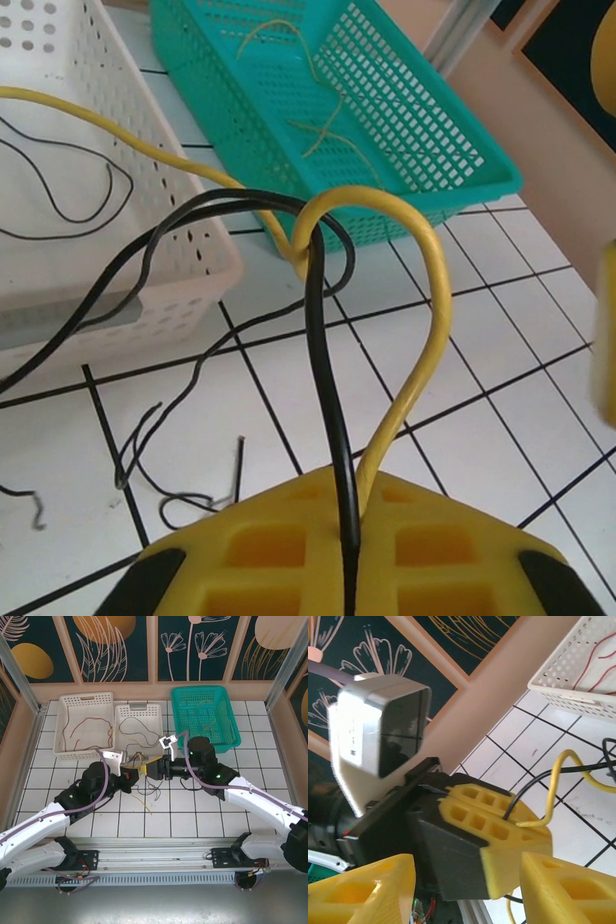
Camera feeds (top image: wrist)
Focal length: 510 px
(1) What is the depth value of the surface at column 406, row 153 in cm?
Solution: 54.7 cm.
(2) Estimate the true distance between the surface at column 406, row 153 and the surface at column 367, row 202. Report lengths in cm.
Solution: 50.4 cm.
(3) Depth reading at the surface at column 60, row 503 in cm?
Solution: 26.2 cm.
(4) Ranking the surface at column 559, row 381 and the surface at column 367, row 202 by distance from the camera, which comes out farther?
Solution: The surface at column 559, row 381.
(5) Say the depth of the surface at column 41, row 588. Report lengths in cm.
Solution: 24.0 cm.
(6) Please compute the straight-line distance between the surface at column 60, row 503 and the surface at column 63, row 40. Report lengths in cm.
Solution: 35.1 cm.
